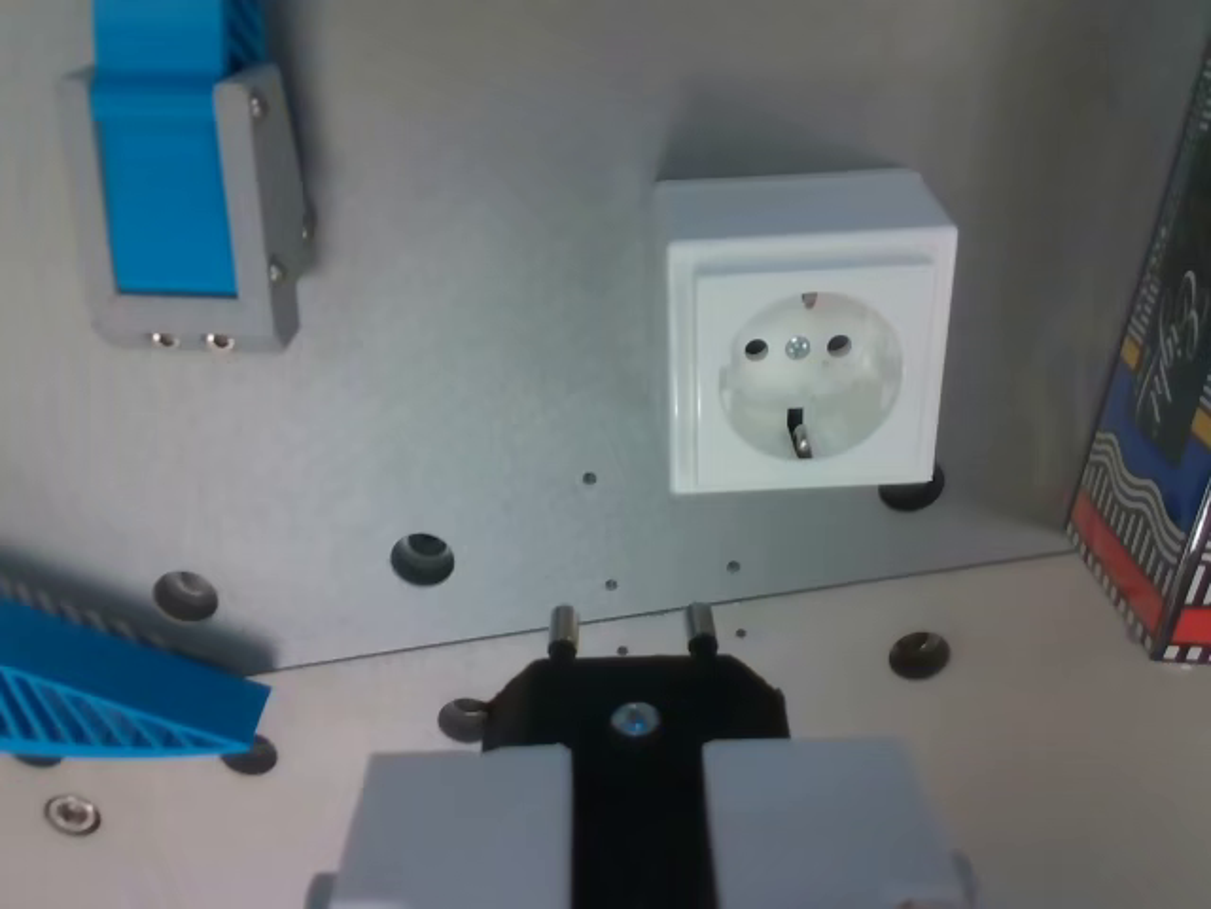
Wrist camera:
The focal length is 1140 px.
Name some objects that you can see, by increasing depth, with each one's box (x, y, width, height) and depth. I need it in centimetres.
blue plastic part: [91, 0, 176, 297]; 23.6 cm
white power socket: [657, 170, 300, 324]; 26.0 cm
patterned box: [1069, 57, 142, 606]; 28.4 cm
blue plastic part: [0, 600, 271, 159]; 31.3 cm

